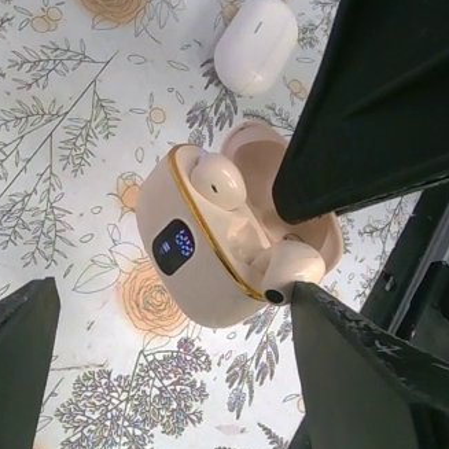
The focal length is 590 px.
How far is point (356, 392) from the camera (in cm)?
9.4
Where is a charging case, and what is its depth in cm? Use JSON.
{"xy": [203, 240], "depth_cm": 16.1}
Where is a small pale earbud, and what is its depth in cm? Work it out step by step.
Location: (214, 176)
Endpoints: (195, 164), (245, 198)
Span in the image = sqrt((245 - 195)^2 + (198 - 164)^2) = 60 px
Actual span ≈ 1.7 cm
Depth = focal length * actual span / span in the image = 590 * 1.7 / 60 = 16.7 cm
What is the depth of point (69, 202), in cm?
29.4
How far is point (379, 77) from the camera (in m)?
0.15
